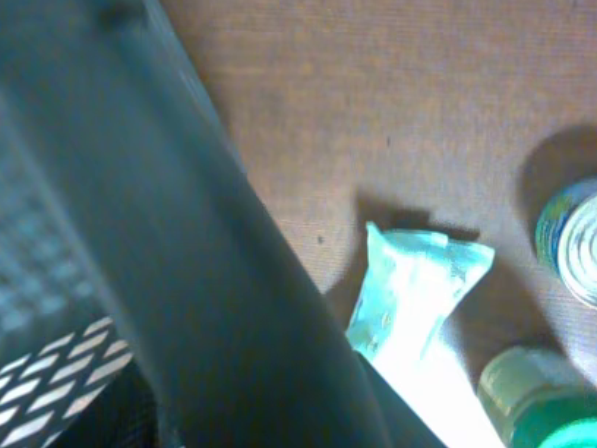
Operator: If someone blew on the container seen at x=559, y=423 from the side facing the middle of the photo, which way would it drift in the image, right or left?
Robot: Right.
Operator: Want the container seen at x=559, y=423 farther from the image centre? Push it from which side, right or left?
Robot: Left.
